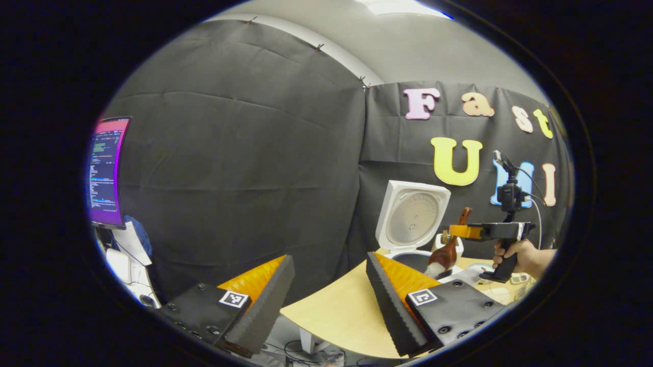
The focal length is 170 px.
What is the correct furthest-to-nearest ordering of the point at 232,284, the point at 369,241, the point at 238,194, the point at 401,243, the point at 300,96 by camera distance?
the point at 369,241, the point at 300,96, the point at 238,194, the point at 401,243, the point at 232,284

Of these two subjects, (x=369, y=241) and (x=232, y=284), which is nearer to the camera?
(x=232, y=284)

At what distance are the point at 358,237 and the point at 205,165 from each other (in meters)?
1.094

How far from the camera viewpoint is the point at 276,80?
0.608m

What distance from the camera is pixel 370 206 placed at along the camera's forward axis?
3.635ft

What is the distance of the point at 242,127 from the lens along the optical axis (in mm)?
538

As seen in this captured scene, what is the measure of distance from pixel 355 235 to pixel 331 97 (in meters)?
1.127

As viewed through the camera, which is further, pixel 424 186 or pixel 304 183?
pixel 304 183

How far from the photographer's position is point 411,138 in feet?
3.157

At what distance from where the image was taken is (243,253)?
0.585m

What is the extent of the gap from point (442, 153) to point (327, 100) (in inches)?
32.01

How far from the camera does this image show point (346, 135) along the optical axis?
105.3cm

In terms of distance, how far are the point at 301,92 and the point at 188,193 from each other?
0.767 metres

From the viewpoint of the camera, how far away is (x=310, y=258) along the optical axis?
90.2 cm

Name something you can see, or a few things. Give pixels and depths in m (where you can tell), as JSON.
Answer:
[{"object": "rice cooker", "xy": [412, 224], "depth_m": 0.484}, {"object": "chopstick holder", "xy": [451, 243]}]

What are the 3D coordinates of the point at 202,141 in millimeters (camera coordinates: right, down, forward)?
(-445, -175, 426)

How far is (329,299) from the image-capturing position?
394 mm

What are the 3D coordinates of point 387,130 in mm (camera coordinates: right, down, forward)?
(439, -465, 1083)
